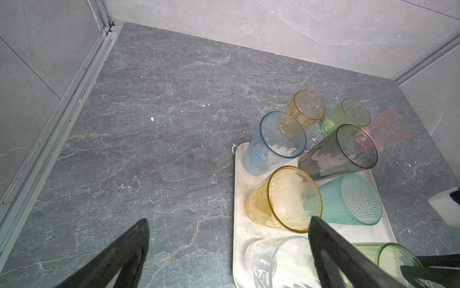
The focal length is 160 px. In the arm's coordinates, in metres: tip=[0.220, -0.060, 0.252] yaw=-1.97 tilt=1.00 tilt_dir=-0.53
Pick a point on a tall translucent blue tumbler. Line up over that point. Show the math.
Tall translucent blue tumbler: at (280, 127)
Spot straight below the gripper: (202, 234)
Offset right in the picture ≈ 0.126 m
Offset up in the picture ≈ 0.162 m
Picture right, in the arm's axes = (cos(yaw), sin(yaw)) = (cos(-1.97), sin(-1.97)) = (-0.389, -0.921)
Picture up, in the arm's axes = (-sin(yaw), cos(yaw)) = (0.921, -0.389)
Move = offset right · picture right + offset up · picture up = 0.126 · (-0.389, -0.921) + 0.162 · (0.921, -0.389) = (0.100, -0.179) m
Goal = tip + move = (0.220, -0.060) + (0.100, -0.179) = (0.320, -0.239) m
Length of the move = √(0.100² + (-0.179)²) = 0.205 m
Already lined up (within 0.02 m)? 0.205 ≥ 0.02, so no
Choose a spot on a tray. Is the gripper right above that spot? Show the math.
Tray: at (248, 232)
Spot straight below the gripper: (202, 234)
Offset right in the picture ≈ 0.089 m
Offset up in the picture ≈ 0.002 m
Picture right, in the arm's axes = (cos(yaw), sin(yaw)) = (cos(-1.97), sin(-1.97)) = (-0.389, -0.921)
Picture up, in the arm's axes = (-sin(yaw), cos(yaw)) = (0.921, -0.389)
Move = offset right · picture right + offset up · picture up = 0.089 · (-0.389, -0.921) + 0.002 · (0.921, -0.389) = (-0.033, -0.083) m
Goal = tip + move = (0.220, -0.060) + (-0.033, -0.083) = (0.187, -0.143) m
Length of the move = √((-0.033)² + (-0.083)²) = 0.089 m
Lined up (within 0.02 m)? 0.089 ≥ 0.02, so no
